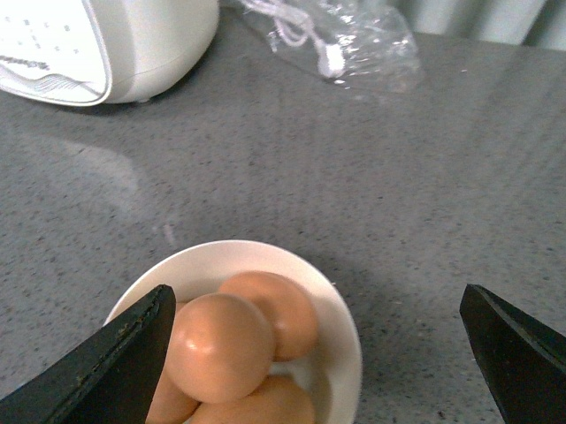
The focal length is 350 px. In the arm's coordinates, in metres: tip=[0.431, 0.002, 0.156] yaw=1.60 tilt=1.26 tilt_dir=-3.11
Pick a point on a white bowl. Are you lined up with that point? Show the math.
White bowl: at (329, 373)
Where the gripper would land if it went straight down: (297, 381)
Error right in the image ~ 0.015 m
Error up in the image ~ 0.006 m
Image right, in the arm's axes = (cos(yaw), sin(yaw)) = (cos(1.60), sin(1.60)) = (-0.029, 1.000)
Image up, in the arm's axes = (-sin(yaw), cos(yaw)) = (-1.000, -0.029)
Move = error right * image right + error up * image up = 0.015 * (-0.029, 1.000) + 0.006 * (-1.000, -0.029) = (-0.006, 0.015) m
Target = tip + move = (0.431, 0.002) + (-0.006, 0.015) = (0.425, 0.017) m
Distance to move = sqrt((-0.006)**2 + 0.015**2) = 0.016 m
Lined up (within 0.02 m)? 0.016 < 0.02, so yes
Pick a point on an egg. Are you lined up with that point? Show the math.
Egg: at (279, 298)
Where the gripper would land if it went straight down: (297, 381)
Error right in the image ~ -0.009 m
Error up in the image ~ 0.036 m
Image right, in the arm's axes = (cos(yaw), sin(yaw)) = (cos(1.60), sin(1.60)) = (-0.029, 1.000)
Image up, in the arm's axes = (-sin(yaw), cos(yaw)) = (-1.000, -0.029)
Move = error right * image right + error up * image up = -0.009 * (-0.029, 1.000) + 0.036 * (-1.000, -0.029) = (-0.036, -0.010) m
Target = tip + move = (0.431, 0.002) + (-0.036, -0.010) = (0.395, -0.008) m
Distance to move = sqrt((-0.036)**2 + (-0.010)**2) = 0.037 m
Lined up (within 0.02 m)? 0.037 >= 0.02, so no
